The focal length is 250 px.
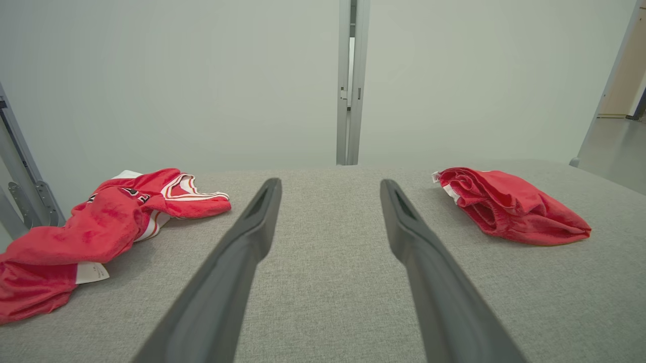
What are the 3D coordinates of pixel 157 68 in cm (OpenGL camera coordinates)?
(-46.5, 29.4, -67.7)

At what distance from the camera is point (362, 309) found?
0.231m

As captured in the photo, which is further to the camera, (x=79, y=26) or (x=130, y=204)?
(x=79, y=26)

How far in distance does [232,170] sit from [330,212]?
1.866 ft

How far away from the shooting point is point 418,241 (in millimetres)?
78

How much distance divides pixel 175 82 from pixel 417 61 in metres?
0.720

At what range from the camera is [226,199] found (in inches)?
14.41

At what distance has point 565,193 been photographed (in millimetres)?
432

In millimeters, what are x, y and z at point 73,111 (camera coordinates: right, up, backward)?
(-735, 183, -691)

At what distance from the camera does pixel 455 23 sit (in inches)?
28.14

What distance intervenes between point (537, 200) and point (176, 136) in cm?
87.0

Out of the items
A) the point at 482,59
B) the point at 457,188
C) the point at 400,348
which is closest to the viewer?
the point at 400,348

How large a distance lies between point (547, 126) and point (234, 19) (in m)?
1.130

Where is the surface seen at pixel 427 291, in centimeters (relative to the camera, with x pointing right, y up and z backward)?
(2.9, -3.3, -6.7)

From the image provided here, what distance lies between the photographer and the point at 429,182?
452 millimetres

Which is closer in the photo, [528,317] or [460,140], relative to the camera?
[528,317]

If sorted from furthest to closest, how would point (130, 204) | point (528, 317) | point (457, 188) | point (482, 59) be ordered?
point (482, 59)
point (457, 188)
point (130, 204)
point (528, 317)

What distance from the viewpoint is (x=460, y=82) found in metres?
0.789

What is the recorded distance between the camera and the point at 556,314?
0.227 m

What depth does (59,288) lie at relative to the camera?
22.4cm

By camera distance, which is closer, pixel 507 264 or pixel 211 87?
pixel 507 264

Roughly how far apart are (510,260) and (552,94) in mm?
899

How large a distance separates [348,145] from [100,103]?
76.1cm
